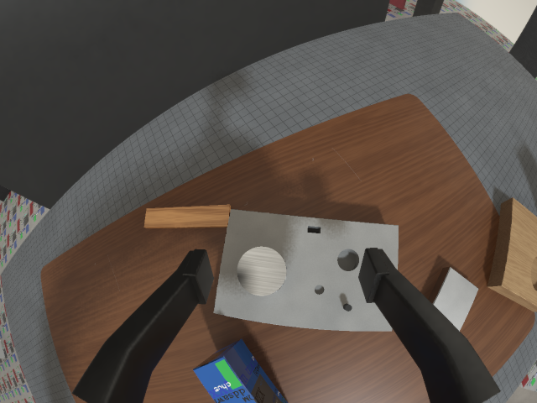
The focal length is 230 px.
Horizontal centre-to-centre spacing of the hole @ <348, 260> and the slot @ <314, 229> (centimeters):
3 cm
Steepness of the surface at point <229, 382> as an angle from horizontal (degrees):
0 deg
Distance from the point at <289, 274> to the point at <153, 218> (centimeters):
15 cm
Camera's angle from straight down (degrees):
21 deg
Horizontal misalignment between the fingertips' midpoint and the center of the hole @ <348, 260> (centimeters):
4 cm
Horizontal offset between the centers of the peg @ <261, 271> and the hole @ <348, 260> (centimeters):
6 cm
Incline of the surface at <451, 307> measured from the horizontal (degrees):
0 deg
